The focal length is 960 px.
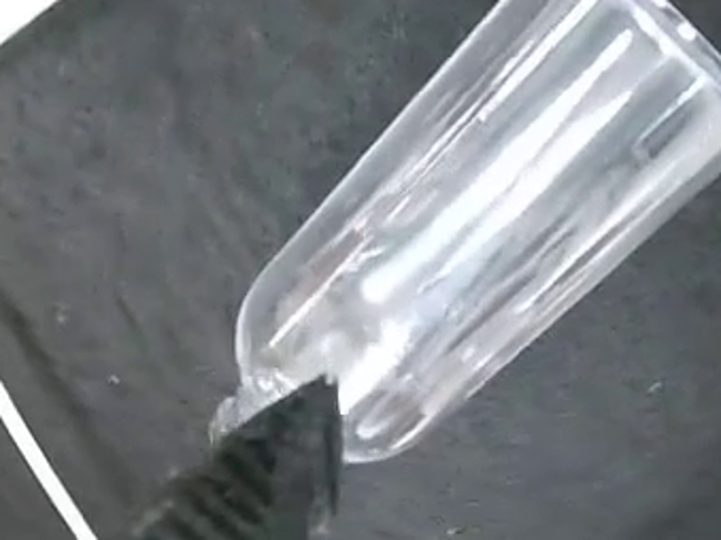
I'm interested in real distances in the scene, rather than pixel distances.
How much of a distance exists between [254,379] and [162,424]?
25 mm

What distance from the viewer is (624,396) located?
19.6cm

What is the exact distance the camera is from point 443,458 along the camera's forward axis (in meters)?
0.21

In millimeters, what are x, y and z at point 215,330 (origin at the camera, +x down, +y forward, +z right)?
(12, 198, -29)

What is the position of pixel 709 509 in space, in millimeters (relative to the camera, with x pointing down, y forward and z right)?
(54, 210, 78)

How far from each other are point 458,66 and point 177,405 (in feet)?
0.32

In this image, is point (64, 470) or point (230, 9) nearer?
point (230, 9)

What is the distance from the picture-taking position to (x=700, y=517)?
212mm

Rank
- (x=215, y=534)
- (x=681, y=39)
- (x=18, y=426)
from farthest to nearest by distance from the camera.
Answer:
(x=18, y=426) → (x=681, y=39) → (x=215, y=534)

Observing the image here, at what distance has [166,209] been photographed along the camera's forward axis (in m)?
0.18

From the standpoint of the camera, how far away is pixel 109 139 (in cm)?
17.8

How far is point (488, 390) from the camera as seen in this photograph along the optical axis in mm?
198

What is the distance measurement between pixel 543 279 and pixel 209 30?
74mm

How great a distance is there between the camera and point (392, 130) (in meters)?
0.17

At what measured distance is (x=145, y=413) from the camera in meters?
0.21

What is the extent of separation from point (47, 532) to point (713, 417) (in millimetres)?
155

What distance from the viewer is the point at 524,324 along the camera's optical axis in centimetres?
18.7

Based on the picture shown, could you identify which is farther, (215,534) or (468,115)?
(468,115)

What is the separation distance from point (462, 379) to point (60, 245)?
0.272 ft

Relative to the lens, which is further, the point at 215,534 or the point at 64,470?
the point at 64,470

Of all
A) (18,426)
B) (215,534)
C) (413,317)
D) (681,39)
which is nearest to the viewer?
(215,534)

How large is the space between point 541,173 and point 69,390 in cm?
11.1

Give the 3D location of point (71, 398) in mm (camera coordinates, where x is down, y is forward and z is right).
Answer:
(28, 212, -61)
